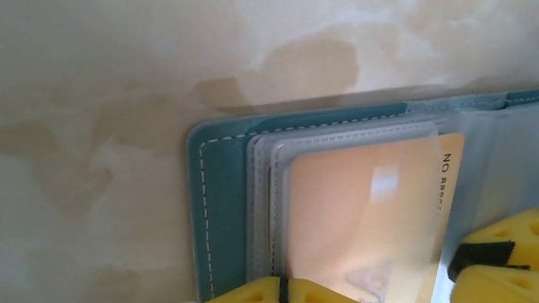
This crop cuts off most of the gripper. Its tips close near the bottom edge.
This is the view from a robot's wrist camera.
measured fingertip distance to the credit card at (363, 205): 3 cm
